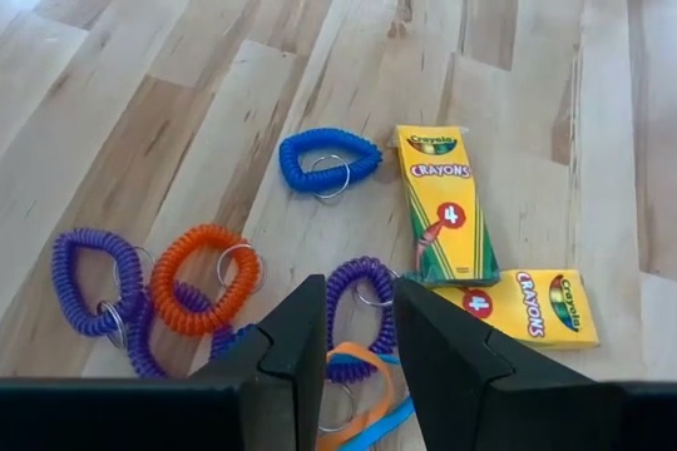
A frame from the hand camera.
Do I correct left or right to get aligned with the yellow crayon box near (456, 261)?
right

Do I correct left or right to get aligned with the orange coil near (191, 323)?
left

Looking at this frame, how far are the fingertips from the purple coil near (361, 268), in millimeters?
approx. 94 mm

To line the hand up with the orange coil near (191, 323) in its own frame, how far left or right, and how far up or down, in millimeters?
left 65 mm, down 41 mm

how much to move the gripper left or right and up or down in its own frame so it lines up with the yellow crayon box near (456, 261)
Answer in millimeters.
right 55 mm, down 26 mm

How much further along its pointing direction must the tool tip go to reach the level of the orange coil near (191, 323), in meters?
approx. 0.051 m

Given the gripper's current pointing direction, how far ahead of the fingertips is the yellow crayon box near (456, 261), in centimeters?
approx. 8.2 cm

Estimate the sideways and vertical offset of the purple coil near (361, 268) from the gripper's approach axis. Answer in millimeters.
right 10 mm, down 33 mm

